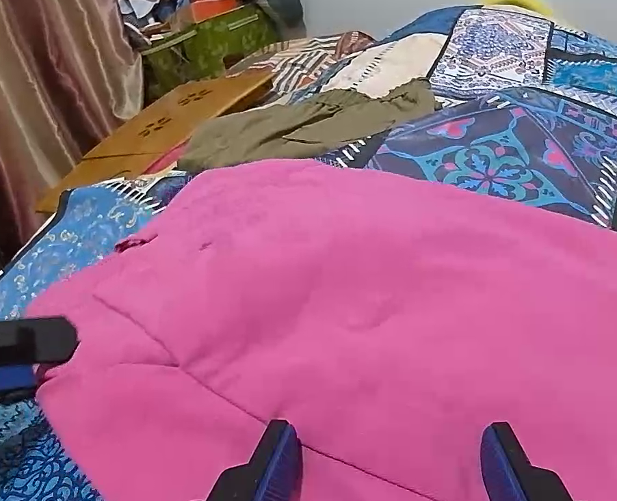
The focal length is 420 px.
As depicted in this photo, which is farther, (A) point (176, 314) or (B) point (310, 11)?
(B) point (310, 11)

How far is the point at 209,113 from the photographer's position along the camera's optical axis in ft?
2.66

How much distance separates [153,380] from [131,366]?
1.4 cm

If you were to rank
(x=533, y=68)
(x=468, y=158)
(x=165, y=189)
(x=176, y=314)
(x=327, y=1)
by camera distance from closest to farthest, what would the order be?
(x=176, y=314)
(x=468, y=158)
(x=165, y=189)
(x=533, y=68)
(x=327, y=1)

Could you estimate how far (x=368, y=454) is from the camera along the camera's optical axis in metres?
0.11

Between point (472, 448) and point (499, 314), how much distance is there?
5.7 cm

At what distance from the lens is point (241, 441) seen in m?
0.12

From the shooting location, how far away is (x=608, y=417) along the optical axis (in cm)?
10.3

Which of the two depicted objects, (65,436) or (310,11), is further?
(310,11)

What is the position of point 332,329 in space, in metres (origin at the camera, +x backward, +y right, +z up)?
(-0.152, 0.008, -0.029)

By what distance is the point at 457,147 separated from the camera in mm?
325

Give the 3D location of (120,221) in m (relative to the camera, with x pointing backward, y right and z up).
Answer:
(-0.380, -0.181, 0.035)

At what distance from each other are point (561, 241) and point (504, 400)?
96 millimetres

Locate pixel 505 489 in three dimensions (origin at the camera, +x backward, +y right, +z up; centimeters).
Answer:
(-7.7, 4.4, -5.4)

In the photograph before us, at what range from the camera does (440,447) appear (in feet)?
0.36

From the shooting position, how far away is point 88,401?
0.14m

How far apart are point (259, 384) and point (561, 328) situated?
0.370ft

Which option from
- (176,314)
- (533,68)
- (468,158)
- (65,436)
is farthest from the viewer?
(533,68)

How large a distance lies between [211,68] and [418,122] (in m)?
1.46

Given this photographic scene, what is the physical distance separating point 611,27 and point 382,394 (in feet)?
5.28

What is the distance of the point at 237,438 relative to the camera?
4.81 inches

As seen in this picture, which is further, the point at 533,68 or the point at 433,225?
the point at 533,68

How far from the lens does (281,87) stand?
3.245ft
